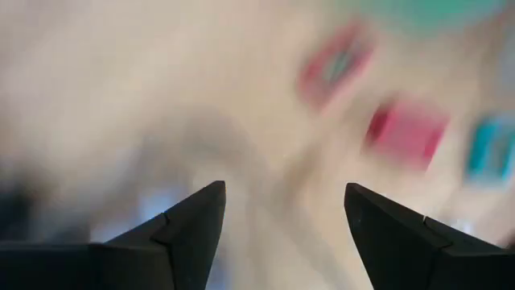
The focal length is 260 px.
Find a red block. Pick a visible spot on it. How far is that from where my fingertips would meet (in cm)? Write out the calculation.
Where the fingertips would meet: pixel (284, 193), depth ≈ 11.0 cm
Red block: pixel (406, 128), depth ≈ 23.1 cm
Forward = object depth - fingertip depth = 23.1 - 11.0 = 12.1 cm
Right of the fingertips ≈ 12.1 cm
Down from the fingertips ≈ -3.6 cm
Total distance = √(forward² + right² + down²) = √(12.1² + 12.1² + (-3.6)²) = 17.5 cm
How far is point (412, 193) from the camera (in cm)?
26.8
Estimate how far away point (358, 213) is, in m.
0.093
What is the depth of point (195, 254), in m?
0.073
